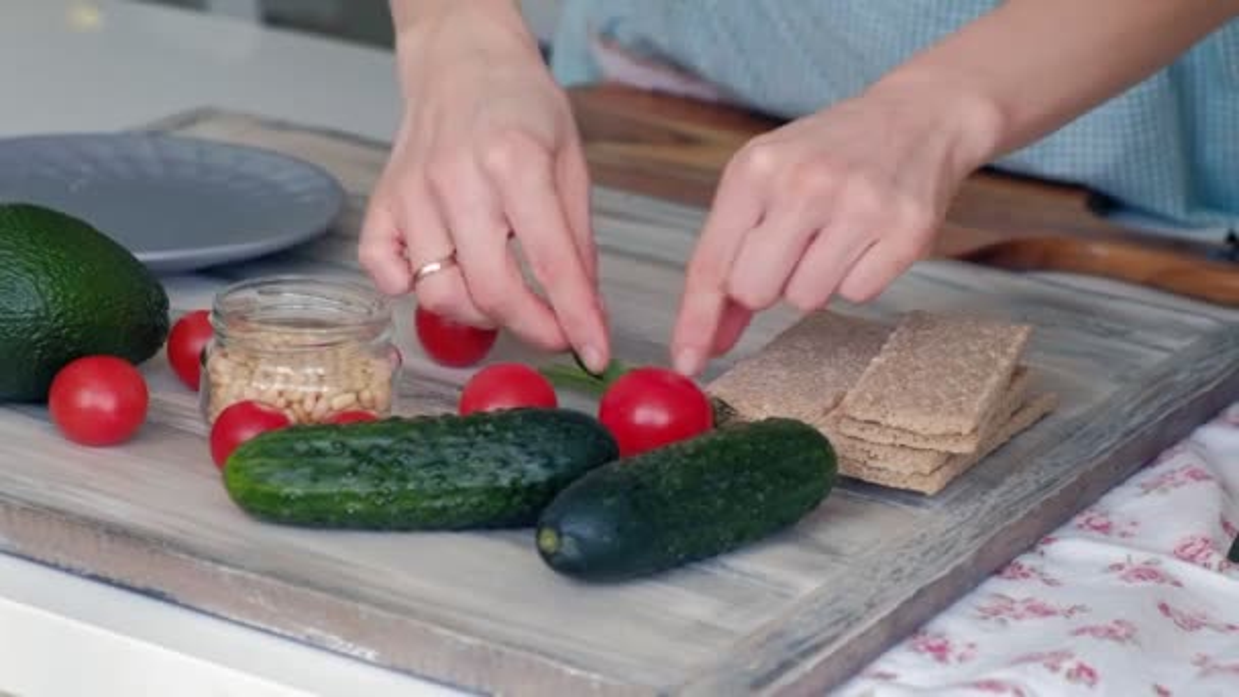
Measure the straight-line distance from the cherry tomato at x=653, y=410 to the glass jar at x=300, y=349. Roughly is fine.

11 centimeters

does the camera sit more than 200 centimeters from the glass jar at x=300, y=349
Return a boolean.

false

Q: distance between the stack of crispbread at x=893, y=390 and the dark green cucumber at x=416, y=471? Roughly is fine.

17 centimeters

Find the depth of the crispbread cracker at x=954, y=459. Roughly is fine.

110 centimeters

